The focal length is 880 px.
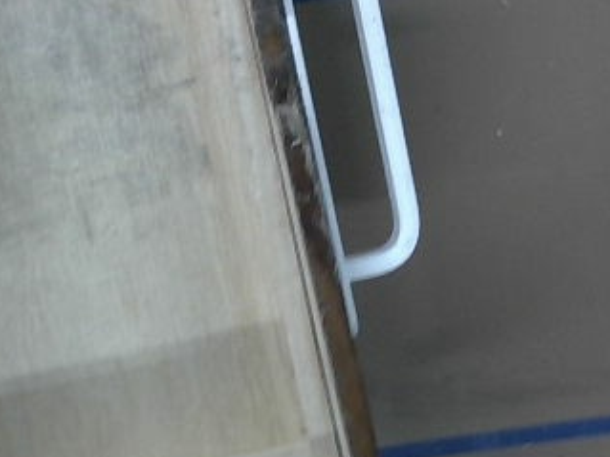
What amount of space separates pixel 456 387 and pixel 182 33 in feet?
0.773

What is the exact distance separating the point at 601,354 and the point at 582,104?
0.130m

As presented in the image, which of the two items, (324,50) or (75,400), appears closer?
(75,400)

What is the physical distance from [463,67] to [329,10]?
7.4 centimetres

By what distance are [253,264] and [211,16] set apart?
97 mm

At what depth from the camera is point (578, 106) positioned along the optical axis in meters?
0.443

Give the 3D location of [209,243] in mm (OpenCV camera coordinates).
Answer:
(-37, 6, 345)

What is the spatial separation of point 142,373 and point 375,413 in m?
0.159

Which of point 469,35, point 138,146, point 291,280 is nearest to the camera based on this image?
point 291,280

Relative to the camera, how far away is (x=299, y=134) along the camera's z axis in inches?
11.02

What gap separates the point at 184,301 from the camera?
0.347 m

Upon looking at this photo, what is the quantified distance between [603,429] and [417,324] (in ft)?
0.367

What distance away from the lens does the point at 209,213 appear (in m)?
0.344

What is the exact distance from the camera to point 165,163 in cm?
34.3

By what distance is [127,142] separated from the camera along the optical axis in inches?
13.48

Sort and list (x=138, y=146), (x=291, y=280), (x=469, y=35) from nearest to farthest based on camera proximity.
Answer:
1. (x=291, y=280)
2. (x=138, y=146)
3. (x=469, y=35)

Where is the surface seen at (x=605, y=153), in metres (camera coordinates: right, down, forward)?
(0.153, -0.038, 0.445)

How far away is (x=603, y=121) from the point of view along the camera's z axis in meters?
0.443

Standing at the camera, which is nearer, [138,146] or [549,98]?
[138,146]

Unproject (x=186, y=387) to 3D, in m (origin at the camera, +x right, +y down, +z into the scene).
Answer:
(-0.046, 0.062, 0.349)

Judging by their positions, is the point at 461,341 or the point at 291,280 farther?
the point at 461,341

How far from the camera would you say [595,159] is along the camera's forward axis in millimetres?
445

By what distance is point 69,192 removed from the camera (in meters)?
0.343
